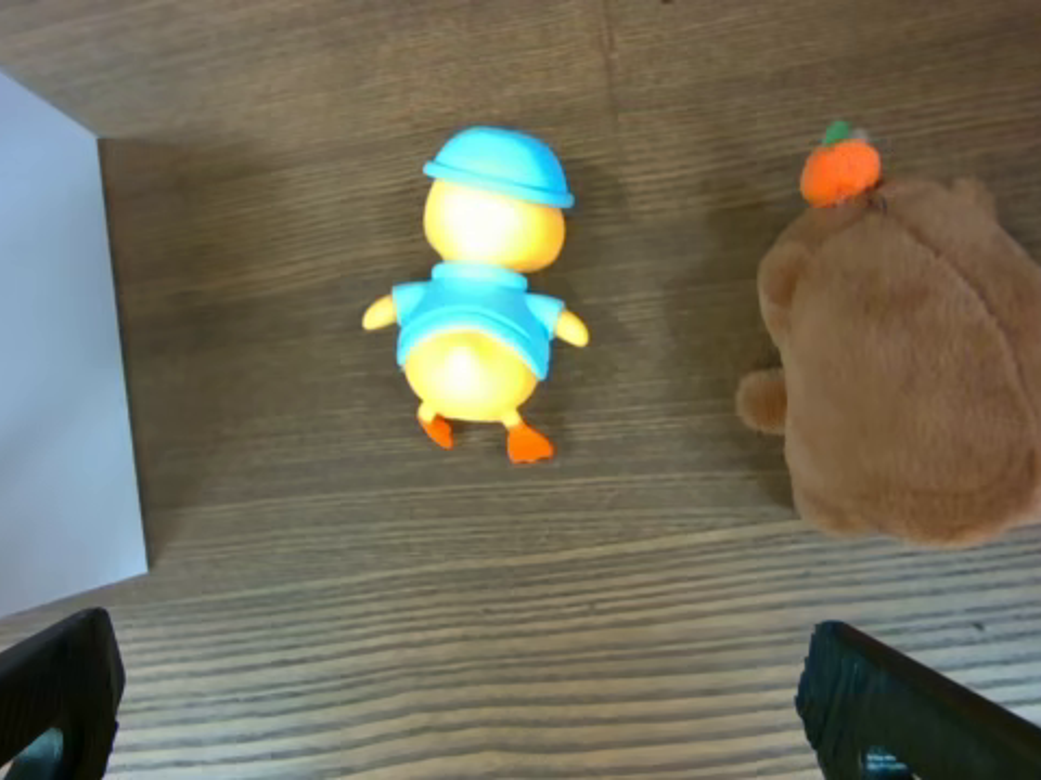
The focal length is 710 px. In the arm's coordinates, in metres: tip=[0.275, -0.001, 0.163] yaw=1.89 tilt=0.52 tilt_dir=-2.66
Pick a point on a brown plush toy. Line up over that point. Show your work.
Brown plush toy: pixel (944, 399)
Where the gripper would land: (517, 520)
Error right in the image ≈ 0.112 m
Error up in the image ≈ 0.040 m
Image right, in the arm's axes = (cos(yaw), sin(yaw)) = (cos(1.89), sin(1.89)) = (-0.314, 0.949)
Image up, in the arm's axes = (-sin(yaw), cos(yaw)) = (-0.949, -0.314)
Move = error right × image right + error up × image up = 0.112 × (-0.314, 0.949) + 0.040 × (-0.949, -0.314) = (-0.073, 0.094) m
New position = tip + move = (0.275, -0.001) + (-0.073, 0.094) = (0.202, 0.093) m
Length of the move = √((-0.073)² + 0.094²) = 0.119 m
Lined up before the move (within 0.02 m)? 0.119 ≥ 0.02, so no
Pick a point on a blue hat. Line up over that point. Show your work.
Blue hat: pixel (495, 161)
Where the gripper would land: (517, 520)
Error right in the image ≈ -0.006 m
Error up in the image ≈ 0.123 m
Image right, in the arm's axes = (cos(yaw), sin(yaw)) = (cos(1.89), sin(1.89)) = (-0.314, 0.949)
Image up, in the arm's axes = (-sin(yaw), cos(yaw)) = (-0.949, -0.314)
Move = error right × image right + error up × image up = -0.006 × (-0.314, 0.949) + 0.123 × (-0.949, -0.314) = (-0.115, -0.044) m
New position = tip + move = (0.275, -0.001) + (-0.115, -0.044) = (0.160, -0.045) m
Length of the move = √((-0.115)² + (-0.044)²) = 0.123 m
Lined up before the move (within 0.02 m)? 0.123 ≥ 0.02, so no
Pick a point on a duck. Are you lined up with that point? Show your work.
Duck: pixel (482, 326)
Where the gripper would land: (517, 520)
Error right in the image ≈ -0.010 m
Error up in the image ≈ 0.066 m
Image right, in the arm's axes = (cos(yaw), sin(yaw)) = (cos(1.89), sin(1.89)) = (-0.314, 0.949)
Image up, in the arm's axes = (-sin(yaw), cos(yaw)) = (-0.949, -0.314)
Move = error right × image right + error up × image up = -0.010 × (-0.314, 0.949) + 0.066 × (-0.949, -0.314) = (-0.059, -0.030) m
New position = tip + move = (0.275, -0.001) + (-0.059, -0.030) = (0.216, -0.031) m
Length of the move = √((-0.059)² + (-0.030)²) = 0.066 m
Lined up (within 0.02 m)? 0.066 ≥ 0.02, so no
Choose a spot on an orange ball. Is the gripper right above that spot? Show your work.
Orange ball: pixel (842, 163)
Where the gripper would land: (517, 520)
Error right in the image ≈ 0.104 m
Error up in the image ≈ 0.116 m
Image right, in the arm's axes = (cos(yaw), sin(yaw)) = (cos(1.89), sin(1.89)) = (-0.314, 0.949)
Image up, in the arm's axes = (-sin(yaw), cos(yaw)) = (-0.949, -0.314)
Move = error right × image right + error up × image up = 0.104 × (-0.314, 0.949) + 0.116 × (-0.949, -0.314) = (-0.143, 0.062) m
New position = tip + move = (0.275, -0.001) + (-0.143, 0.062) = (0.132, 0.061) m
Length of the move = √((-0.143)² + 0.062²) = 0.156 m
Lined up (within 0.02 m)? 0.156 ≥ 0.02, so no
